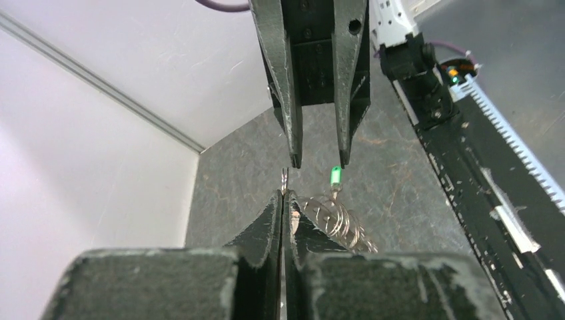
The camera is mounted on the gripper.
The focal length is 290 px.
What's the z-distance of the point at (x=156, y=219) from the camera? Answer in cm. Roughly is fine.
85 cm

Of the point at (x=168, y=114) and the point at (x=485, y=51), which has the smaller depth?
the point at (x=485, y=51)

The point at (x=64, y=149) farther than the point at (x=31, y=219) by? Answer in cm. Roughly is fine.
12 cm

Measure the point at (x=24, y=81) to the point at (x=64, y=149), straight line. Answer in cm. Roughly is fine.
19 cm

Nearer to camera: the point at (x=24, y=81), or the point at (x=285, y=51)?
the point at (x=285, y=51)

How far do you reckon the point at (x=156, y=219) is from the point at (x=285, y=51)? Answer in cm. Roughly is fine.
82 cm

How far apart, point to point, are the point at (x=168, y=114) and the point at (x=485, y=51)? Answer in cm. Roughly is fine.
91 cm

